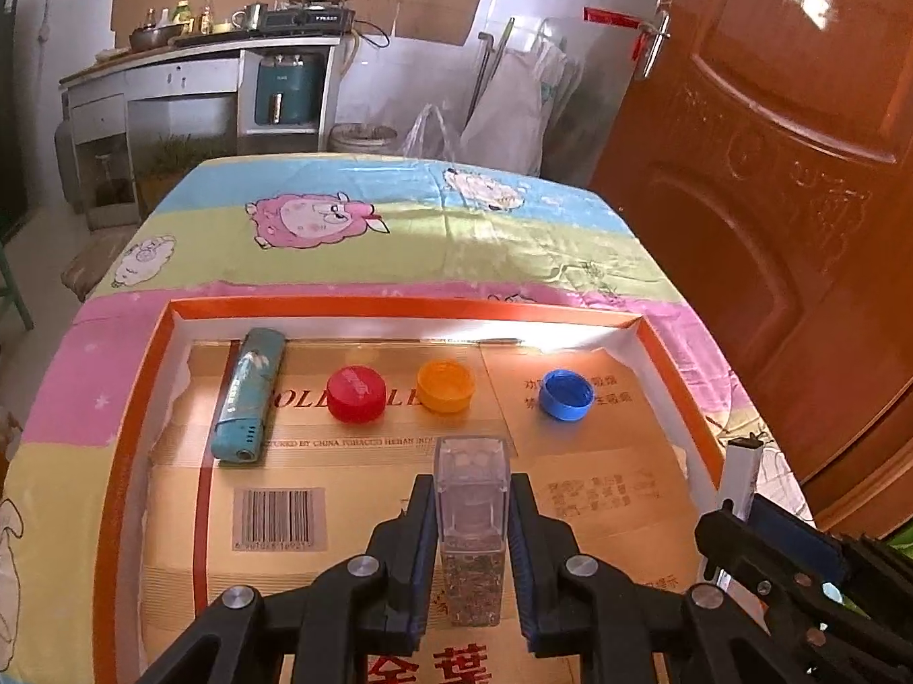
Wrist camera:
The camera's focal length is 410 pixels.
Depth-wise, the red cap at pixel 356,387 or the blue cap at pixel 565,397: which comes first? red cap
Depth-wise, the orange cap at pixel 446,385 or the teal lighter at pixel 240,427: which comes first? teal lighter
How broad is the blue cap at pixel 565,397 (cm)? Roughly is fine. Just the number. 3
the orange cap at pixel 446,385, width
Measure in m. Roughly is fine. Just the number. 0.03
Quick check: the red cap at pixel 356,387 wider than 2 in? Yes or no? No
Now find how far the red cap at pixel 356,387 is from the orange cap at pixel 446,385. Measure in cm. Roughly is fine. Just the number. 5
